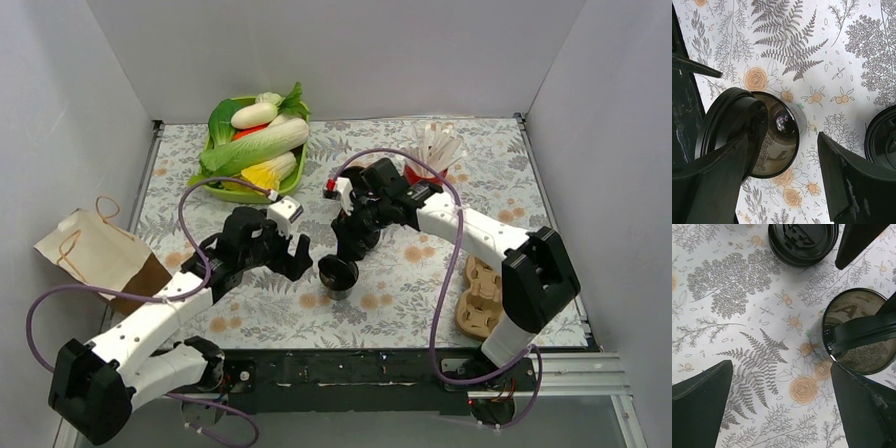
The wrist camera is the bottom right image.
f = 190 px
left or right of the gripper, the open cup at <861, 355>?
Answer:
The open cup at <861, 355> is positioned to the gripper's right.
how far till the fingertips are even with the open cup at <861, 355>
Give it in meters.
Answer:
The open cup at <861, 355> lies ahead of the gripper tips, along the gripper axis, by 0.091 m.
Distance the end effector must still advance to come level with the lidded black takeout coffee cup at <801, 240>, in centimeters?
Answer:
Along the gripper's pointing direction, the lidded black takeout coffee cup at <801, 240> lies ahead of the fingertips by 18.5 cm.
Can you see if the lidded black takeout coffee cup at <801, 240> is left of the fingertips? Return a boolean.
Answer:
false
